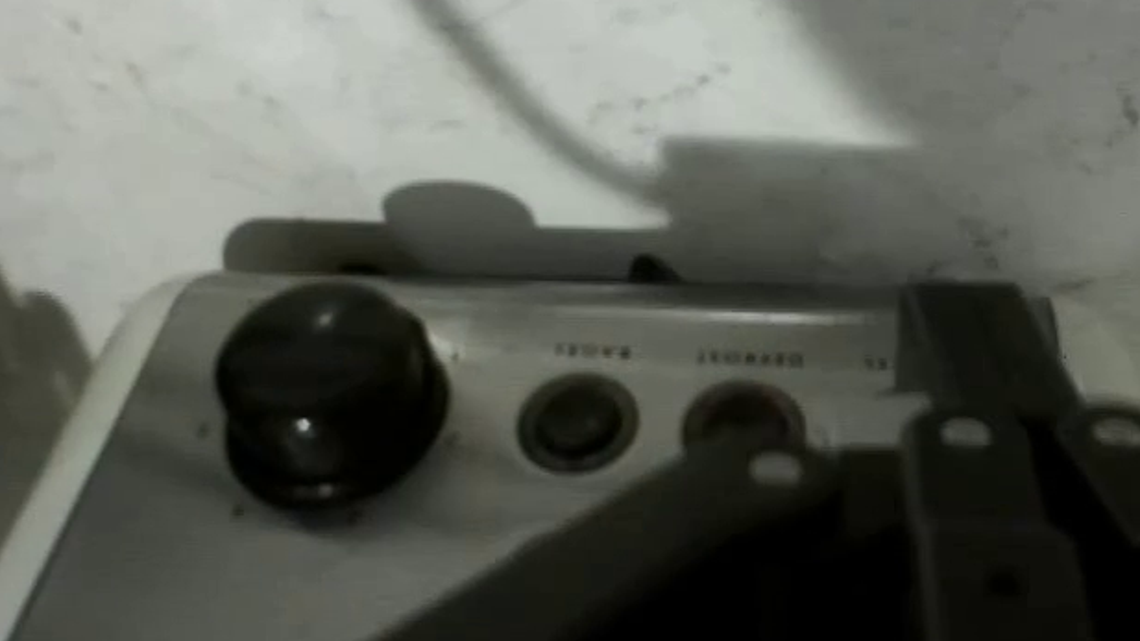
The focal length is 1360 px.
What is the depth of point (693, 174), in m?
0.215
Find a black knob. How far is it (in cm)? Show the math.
Position in the image: (327, 396)
Edge pixels: (313, 284), (352, 505)
Span in pixels = sqrt((352 - 313)**2 + (505 - 284)**2) = 224 px
Physical span ~ 2.9 cm
Distance = focal length * physical span / span in pixels = 1360 * 2.9 / 224 = 17.6 cm
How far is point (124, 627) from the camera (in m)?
0.166
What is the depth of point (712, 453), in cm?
12.2
